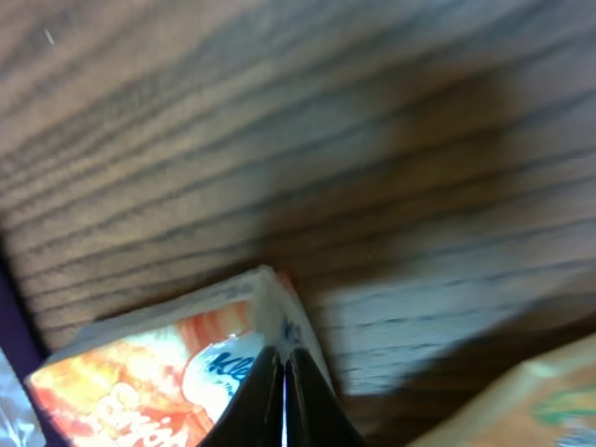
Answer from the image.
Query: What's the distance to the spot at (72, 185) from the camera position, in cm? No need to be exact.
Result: 12 cm or so.
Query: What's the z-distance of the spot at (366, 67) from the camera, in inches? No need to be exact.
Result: I'd estimate 4 in.
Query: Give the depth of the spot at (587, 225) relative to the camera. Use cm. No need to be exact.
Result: The camera is 9 cm from the spot at (587, 225).
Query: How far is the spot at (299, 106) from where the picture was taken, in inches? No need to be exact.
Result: Close to 4 in.
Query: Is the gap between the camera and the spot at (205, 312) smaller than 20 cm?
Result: yes
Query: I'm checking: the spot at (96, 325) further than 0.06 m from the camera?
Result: yes
